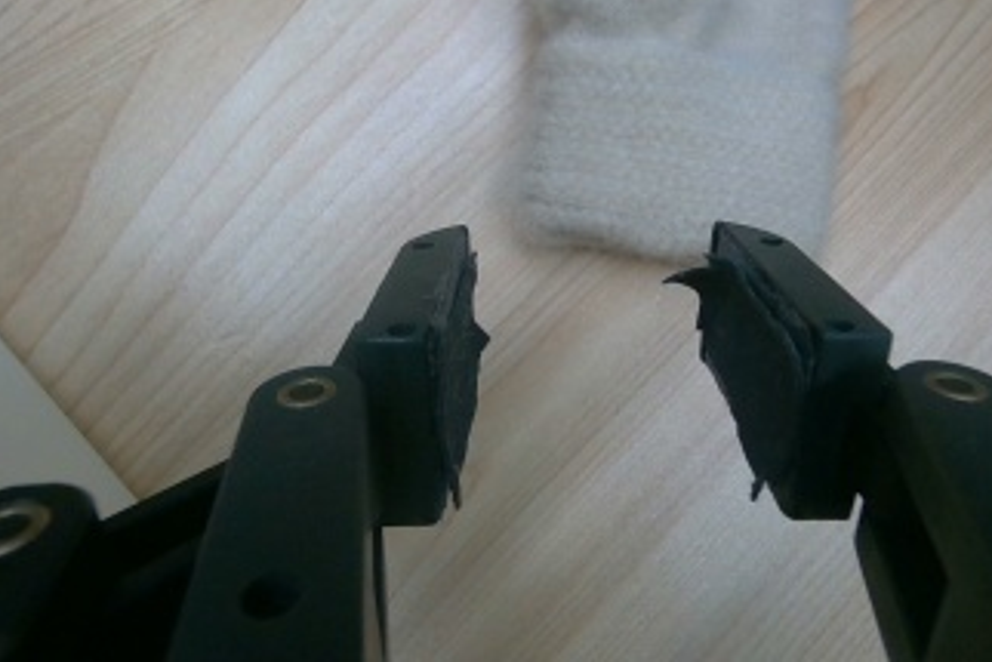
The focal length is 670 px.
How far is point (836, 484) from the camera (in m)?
0.083
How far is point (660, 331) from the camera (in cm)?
16.5
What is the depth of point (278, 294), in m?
0.161
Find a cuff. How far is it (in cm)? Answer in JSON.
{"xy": [685, 109], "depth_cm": 17.6}
